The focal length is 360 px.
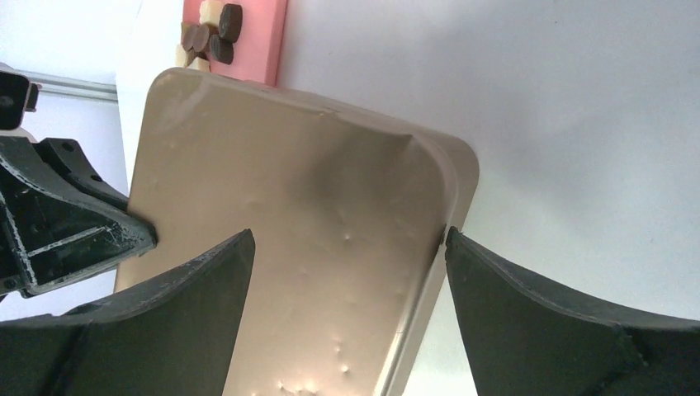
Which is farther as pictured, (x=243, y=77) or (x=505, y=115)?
(x=243, y=77)

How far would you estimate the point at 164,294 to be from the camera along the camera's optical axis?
0.08 m

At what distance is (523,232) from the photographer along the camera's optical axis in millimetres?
171

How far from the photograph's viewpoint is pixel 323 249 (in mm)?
164

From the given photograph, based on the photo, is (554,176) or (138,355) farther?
(554,176)

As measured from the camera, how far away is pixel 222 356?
0.11 metres

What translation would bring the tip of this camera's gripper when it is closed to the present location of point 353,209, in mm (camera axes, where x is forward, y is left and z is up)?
(5, -2, 12)

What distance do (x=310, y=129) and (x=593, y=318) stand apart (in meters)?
0.13

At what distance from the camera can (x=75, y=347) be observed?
0.171ft

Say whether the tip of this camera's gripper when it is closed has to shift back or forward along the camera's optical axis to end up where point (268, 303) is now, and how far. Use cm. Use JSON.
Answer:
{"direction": "forward", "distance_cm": 3.1}

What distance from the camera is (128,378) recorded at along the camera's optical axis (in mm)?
65

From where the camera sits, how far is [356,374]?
0.530 feet

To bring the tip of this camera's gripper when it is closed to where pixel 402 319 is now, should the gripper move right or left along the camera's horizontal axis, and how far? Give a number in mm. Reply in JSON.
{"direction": "right", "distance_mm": 22}

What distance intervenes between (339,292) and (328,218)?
34 mm

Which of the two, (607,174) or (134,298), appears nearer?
(134,298)

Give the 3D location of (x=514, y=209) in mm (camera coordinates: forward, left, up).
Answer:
(174, -79, -6)

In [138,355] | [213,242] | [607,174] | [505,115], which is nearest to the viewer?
[138,355]

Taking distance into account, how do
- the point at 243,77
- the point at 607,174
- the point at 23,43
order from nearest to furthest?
the point at 607,174
the point at 243,77
the point at 23,43

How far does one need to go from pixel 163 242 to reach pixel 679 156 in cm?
25.1

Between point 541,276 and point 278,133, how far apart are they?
0.410 ft

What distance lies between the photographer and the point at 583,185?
0.15m

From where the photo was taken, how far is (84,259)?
0.726 feet

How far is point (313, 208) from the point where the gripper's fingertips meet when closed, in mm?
26

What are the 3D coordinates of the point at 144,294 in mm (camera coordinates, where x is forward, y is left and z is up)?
(82, 49, -23)

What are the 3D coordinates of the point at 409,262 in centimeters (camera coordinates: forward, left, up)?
(14.1, -2.2, -2.6)

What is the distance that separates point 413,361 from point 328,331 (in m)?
0.08

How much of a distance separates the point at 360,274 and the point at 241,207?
7.3cm
